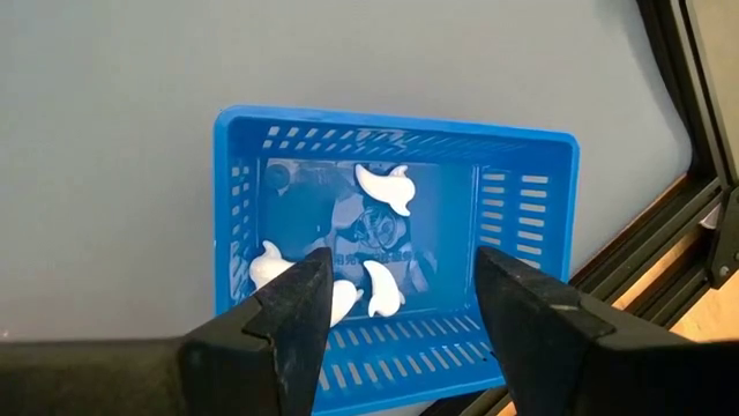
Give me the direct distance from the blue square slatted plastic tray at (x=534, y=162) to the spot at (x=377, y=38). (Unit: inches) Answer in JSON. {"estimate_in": 4}
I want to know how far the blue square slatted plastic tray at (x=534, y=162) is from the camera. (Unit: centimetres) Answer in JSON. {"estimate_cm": 18}
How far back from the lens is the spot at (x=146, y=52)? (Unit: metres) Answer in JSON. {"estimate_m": 0.16}
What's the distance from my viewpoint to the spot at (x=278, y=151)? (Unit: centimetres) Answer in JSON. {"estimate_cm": 17}
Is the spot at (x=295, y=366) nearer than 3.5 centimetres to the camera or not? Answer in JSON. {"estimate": false}
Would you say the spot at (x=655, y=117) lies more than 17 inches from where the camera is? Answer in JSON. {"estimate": false}
